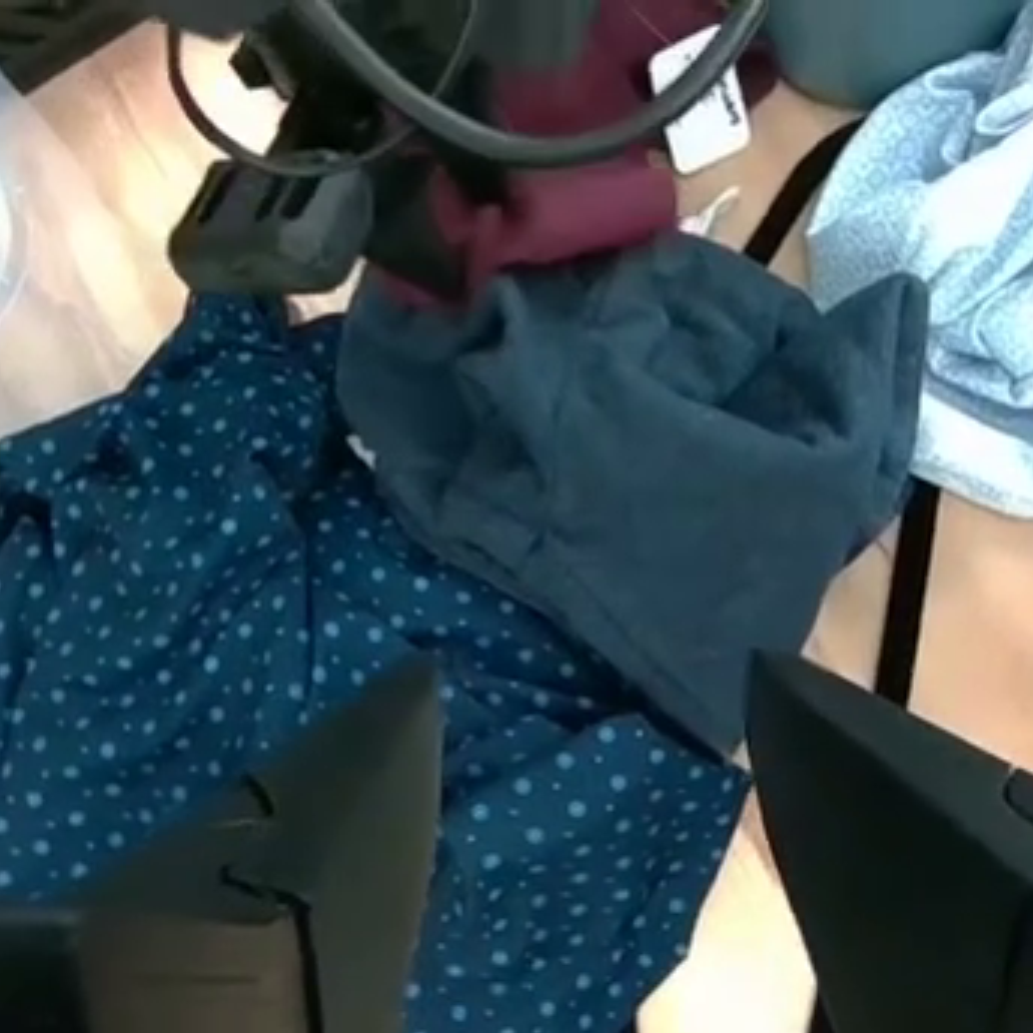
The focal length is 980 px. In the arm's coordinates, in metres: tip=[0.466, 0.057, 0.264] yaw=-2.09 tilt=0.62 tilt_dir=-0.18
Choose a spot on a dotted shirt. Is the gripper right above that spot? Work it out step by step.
Dotted shirt: at (169, 662)
Where the gripper would land: (709, 741)
Offset right in the image ≈ -0.179 m
Offset up in the image ≈ 0.025 m
Image right, in the arm's axes = (cos(yaw), sin(yaw)) = (cos(-2.09), sin(-2.09)) = (-0.496, -0.868)
Image up, in the arm's axes = (-sin(yaw), cos(yaw)) = (0.868, -0.496)
Move = offset right * image right + offset up * image up = -0.179 * (-0.496, -0.868) + 0.025 * (0.868, -0.496) = (0.110, 0.143) m
Goal = tip + move = (0.466, 0.057) + (0.110, 0.143) = (0.576, 0.200) m
Distance to move = sqrt(0.110^2 + 0.143^2) = 0.180 m
Lined up (within 0.02 m)? 0.180 >= 0.02, so no
